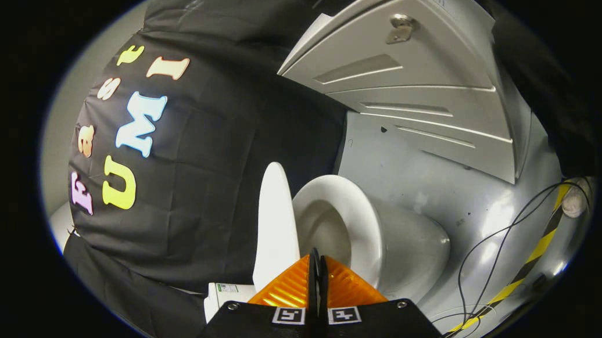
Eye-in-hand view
Operator: From the camera's point of view, is the open toilet bowl at pixel (350, 222) more than 0.1 meters away? (yes/no)
Robot: yes
Operator: Range to the surface at (347, 155)? Use a full sentence.
Robot: The surface at (347, 155) has a depth from the camera of 1.041 meters.
Operator: Which lies at a shorter distance from the camera: the surface at (273, 117) or the surface at (439, 110)? Use a full sentence.
Robot: In the comparison between the surface at (273, 117) and the surface at (439, 110), the closer to the camera is the surface at (439, 110).
Operator: I want the one farther from the camera, the surface at (229, 201) or the surface at (333, 152). Use a full sentence.
Robot: As for the surface at (229, 201) and the surface at (333, 152), the farther away is the surface at (333, 152).
